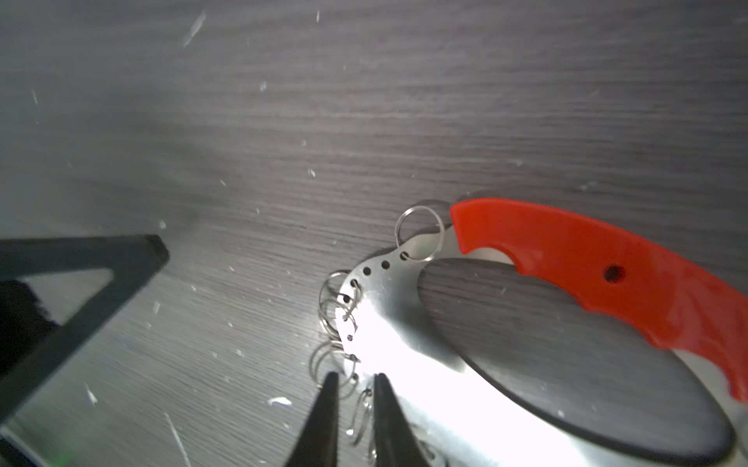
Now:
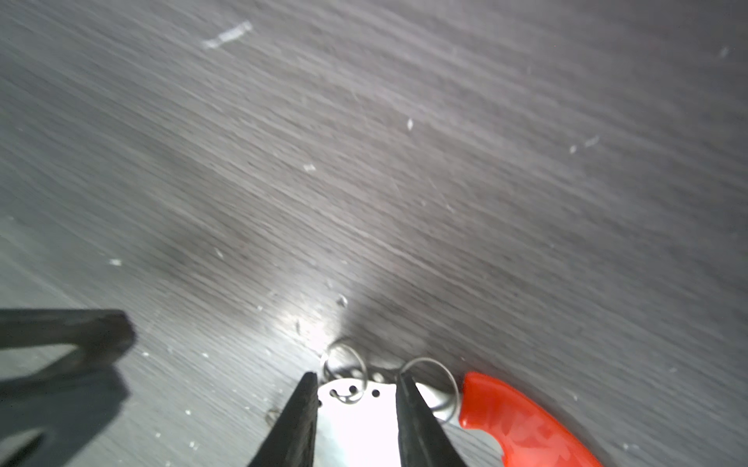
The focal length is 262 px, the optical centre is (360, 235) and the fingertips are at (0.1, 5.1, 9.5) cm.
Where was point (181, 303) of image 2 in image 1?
[209, 235]
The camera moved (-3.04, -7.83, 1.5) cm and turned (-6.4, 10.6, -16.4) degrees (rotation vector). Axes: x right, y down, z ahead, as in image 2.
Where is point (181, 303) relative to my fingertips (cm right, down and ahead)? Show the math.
Match in image 1: (209, 235)
Lens distortion: small
Without the rotation = (209, 235) rotated by (6.4, -10.6, 16.4) degrees = (145, 147)
Parallax in y = 147 - 303 = -156 px
Pixels from centre = 147 - 235 = -88 px
Depth = (focal length × move down - pixels from centre × move ahead) / parallax = (262 × (-7.83) - (-88) × 1.5) / (-156) = (-2051.46 - (-132)) / (-156) = -1919.46 / (-156) = 12.3 cm
Right of the camera ≈ -8.4 cm
Down from the camera ≈ 3.0 cm
Offset = (right, down, depth) - fingertips = (-8.4, 3.0, 12.3) - (0.1, 5.1, 9.5) = (-8.5, -2.1, 2.8) cm
Between the fingers? no
